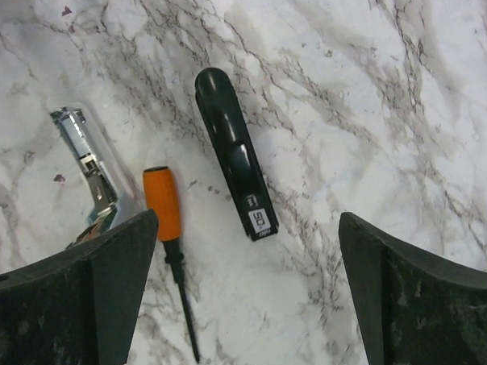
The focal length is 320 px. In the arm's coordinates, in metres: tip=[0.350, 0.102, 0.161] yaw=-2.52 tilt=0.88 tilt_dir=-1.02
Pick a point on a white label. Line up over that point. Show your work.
White label: at (259, 217)
Where the gripper would land: (242, 204)
Error right in the image ≈ 0.013 m
Error up in the image ≈ -0.012 m
Image right, in the arm's axes = (cos(yaw), sin(yaw)) = (cos(-2.52), sin(-2.52)) = (-0.813, -0.582)
Image up, in the arm's axes = (-sin(yaw), cos(yaw)) = (0.582, -0.813)
Move = error right × image right + error up × image up = 0.013 × (-0.813, -0.582) + (-0.012) × (0.582, -0.813) = (-0.018, 0.002) m
Goal = tip + move = (0.350, 0.102) + (-0.018, 0.002) = (0.332, 0.104) m
Distance to move = √((-0.018)² + 0.002²) = 0.018 m
Lined up before the move (within 0.02 m)? 0.018 < 0.02, so yes
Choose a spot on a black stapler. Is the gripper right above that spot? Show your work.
Black stapler: at (216, 97)
Where the gripper would land: (242, 204)
Error right in the image ≈ -0.018 m
Error up in the image ≈ 0.083 m
Image right, in the arm's axes = (cos(yaw), sin(yaw)) = (cos(-2.52), sin(-2.52)) = (-0.813, -0.582)
Image up, in the arm's axes = (-sin(yaw), cos(yaw)) = (0.582, -0.813)
Move = error right × image right + error up × image up = -0.018 × (-0.813, -0.582) + 0.083 × (0.582, -0.813) = (0.063, -0.057) m
Goal = tip + move = (0.350, 0.102) + (0.063, -0.057) = (0.413, 0.045) m
Distance to move = √(0.063² + (-0.057)²) = 0.085 m
Lined up (within 0.02 m)? 0.085 ≥ 0.02, so no
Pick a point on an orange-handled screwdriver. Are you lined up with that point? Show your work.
Orange-handled screwdriver: at (160, 191)
Where the gripper would land: (242, 204)
Error right in the image ≈ -0.068 m
Error up in the image ≈ 0.011 m
Image right, in the arm's axes = (cos(yaw), sin(yaw)) = (cos(-2.52), sin(-2.52)) = (-0.813, -0.582)
Image up, in the arm's axes = (-sin(yaw), cos(yaw)) = (0.582, -0.813)
Move = error right × image right + error up × image up = -0.068 × (-0.813, -0.582) + 0.011 × (0.582, -0.813) = (0.062, 0.031) m
Goal = tip + move = (0.350, 0.102) + (0.062, 0.031) = (0.412, 0.133) m
Distance to move = √(0.062² + 0.031²) = 0.069 m
Lined up (within 0.02 m)? 0.069 ≥ 0.02, so no
